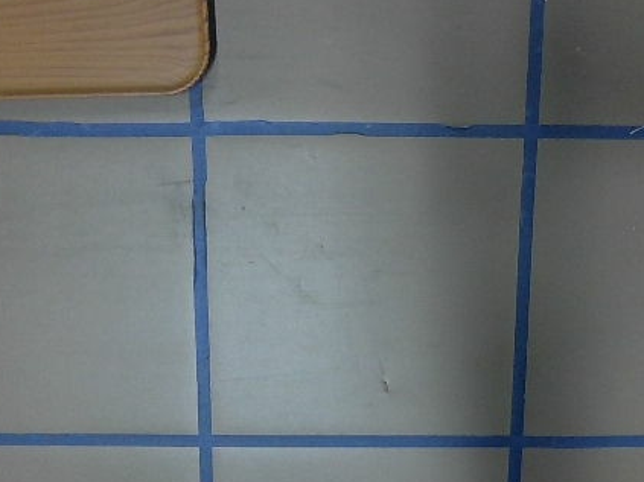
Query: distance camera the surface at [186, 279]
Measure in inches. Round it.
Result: I'd estimate 21 in.
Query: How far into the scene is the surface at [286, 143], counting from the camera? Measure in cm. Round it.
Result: Depth: 52 cm.
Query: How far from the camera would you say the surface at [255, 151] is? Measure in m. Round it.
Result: About 0.52 m from the camera.
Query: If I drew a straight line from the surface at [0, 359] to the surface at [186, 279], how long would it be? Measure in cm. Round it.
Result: I'd say 16 cm.
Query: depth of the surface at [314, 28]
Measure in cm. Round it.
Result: It's 50 cm away.
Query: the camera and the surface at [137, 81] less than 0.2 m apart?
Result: No.
